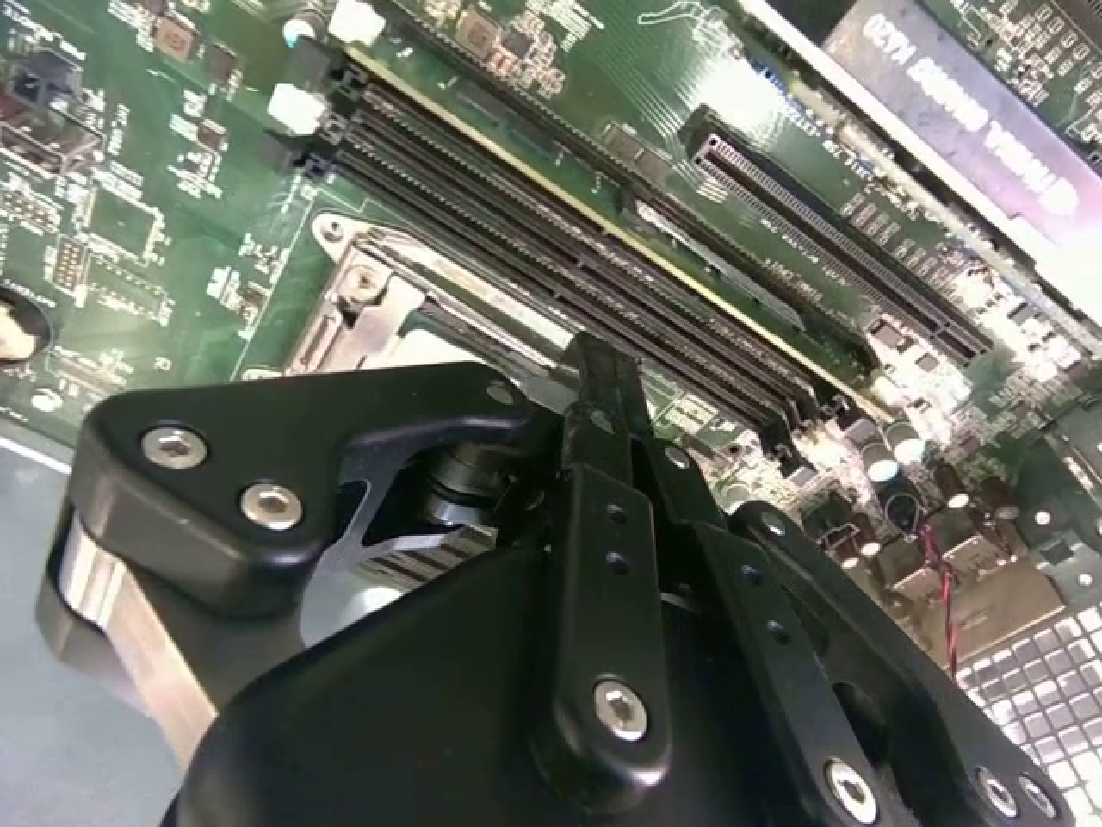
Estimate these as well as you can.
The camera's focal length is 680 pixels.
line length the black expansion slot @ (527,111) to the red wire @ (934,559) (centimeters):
17.4
